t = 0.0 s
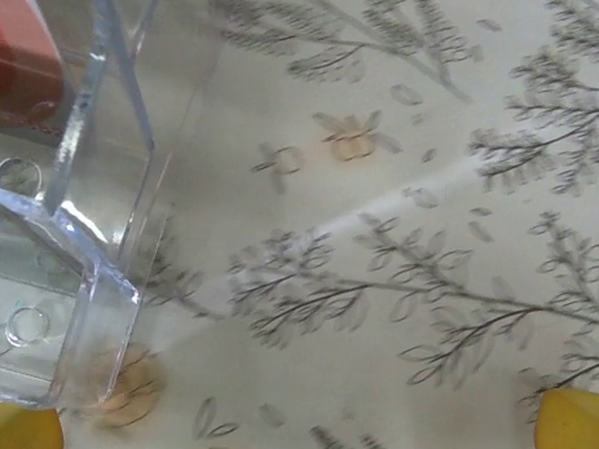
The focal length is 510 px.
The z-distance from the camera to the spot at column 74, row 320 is 9.9 centimetres.
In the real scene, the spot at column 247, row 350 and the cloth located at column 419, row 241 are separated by 4.3 centimetres, point to point.
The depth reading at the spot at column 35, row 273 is 10.0 centimetres.
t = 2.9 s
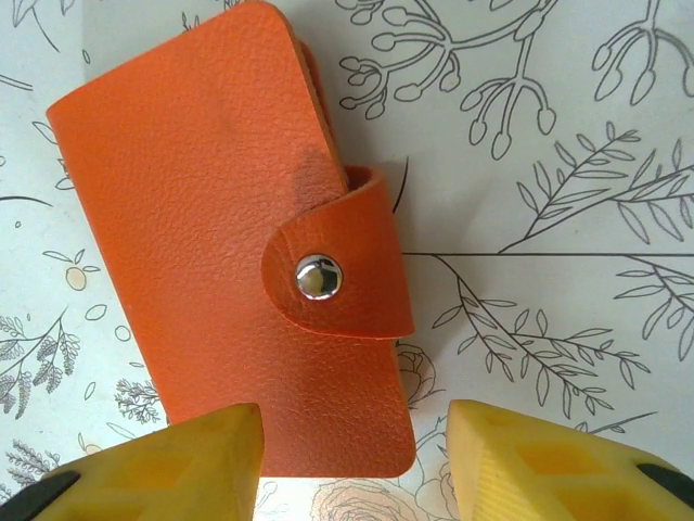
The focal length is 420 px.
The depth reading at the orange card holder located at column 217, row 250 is 9.4 centimetres.
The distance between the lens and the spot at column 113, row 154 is 9.5 centimetres.
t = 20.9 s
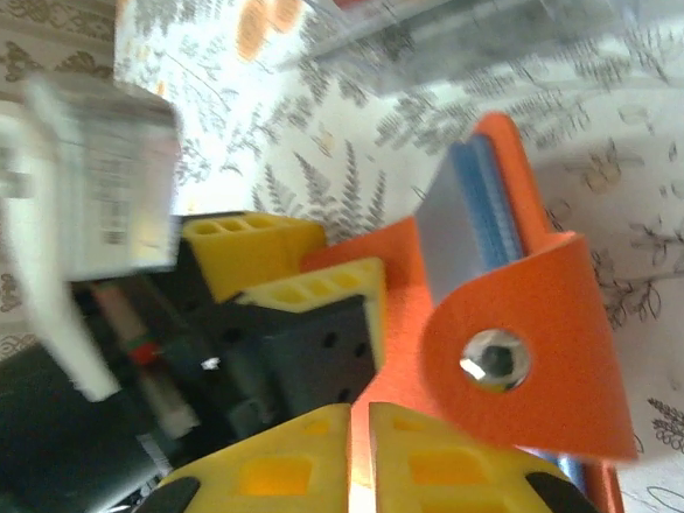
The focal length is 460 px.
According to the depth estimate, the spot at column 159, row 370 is 12.6 centimetres from the camera.
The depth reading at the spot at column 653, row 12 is 11.2 centimetres.
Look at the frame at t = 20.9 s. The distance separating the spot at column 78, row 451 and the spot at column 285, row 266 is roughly 10.3 centimetres.
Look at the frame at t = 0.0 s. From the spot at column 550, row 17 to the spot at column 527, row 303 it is 6.8 centimetres.
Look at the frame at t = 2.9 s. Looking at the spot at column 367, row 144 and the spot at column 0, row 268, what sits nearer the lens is the spot at column 367, row 144.
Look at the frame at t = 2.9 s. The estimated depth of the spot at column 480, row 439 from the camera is 7.3 centimetres.
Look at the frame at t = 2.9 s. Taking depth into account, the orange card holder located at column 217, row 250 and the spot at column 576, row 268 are 7.7 centimetres apart.
